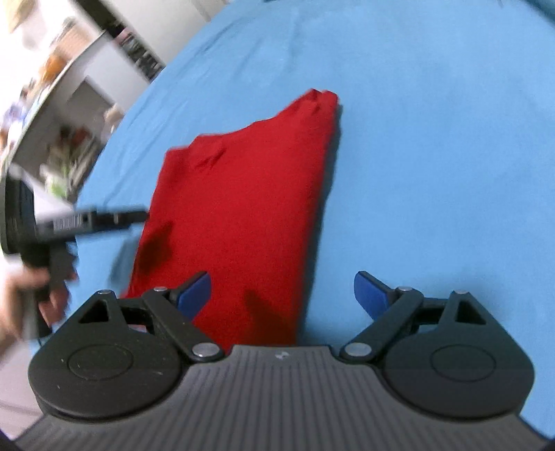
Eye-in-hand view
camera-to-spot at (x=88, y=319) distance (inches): 2.5
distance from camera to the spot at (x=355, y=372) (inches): 1.9
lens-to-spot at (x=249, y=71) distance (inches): 15.8
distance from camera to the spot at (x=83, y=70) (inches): 22.5
